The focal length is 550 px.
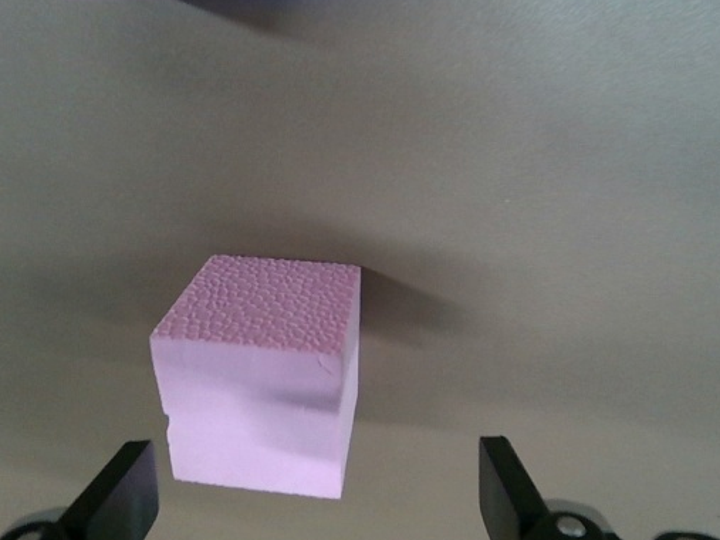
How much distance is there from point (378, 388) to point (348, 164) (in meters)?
0.102

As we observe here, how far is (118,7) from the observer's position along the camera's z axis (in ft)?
0.585

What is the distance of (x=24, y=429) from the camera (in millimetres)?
280

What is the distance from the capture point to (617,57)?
0.556 feet

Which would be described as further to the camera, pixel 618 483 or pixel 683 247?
pixel 618 483

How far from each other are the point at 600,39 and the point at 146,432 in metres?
0.258

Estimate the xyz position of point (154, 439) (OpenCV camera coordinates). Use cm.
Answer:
(-10.2, 8.4, 27.4)

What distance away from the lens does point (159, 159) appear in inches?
8.00

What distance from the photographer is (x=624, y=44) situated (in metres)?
0.167

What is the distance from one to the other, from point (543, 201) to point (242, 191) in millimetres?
110

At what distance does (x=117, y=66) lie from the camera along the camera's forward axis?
0.188 metres

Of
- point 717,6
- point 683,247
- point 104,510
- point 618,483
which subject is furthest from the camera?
point 618,483

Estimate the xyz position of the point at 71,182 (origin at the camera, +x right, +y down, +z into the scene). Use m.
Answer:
(-0.113, -0.034, 0.212)

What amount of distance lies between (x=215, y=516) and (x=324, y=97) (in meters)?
0.230

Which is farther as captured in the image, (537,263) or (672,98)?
(537,263)

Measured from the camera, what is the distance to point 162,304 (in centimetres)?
23.5

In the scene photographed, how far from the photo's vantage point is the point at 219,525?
0.984 ft

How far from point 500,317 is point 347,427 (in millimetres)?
74

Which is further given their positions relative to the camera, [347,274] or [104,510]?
[347,274]

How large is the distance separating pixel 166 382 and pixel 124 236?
78mm

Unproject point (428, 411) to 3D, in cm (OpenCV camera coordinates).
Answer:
(3.0, 6.2, 24.6)

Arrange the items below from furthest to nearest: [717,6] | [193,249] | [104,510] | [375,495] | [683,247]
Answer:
[375,495]
[193,249]
[683,247]
[717,6]
[104,510]

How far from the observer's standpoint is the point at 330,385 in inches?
6.49
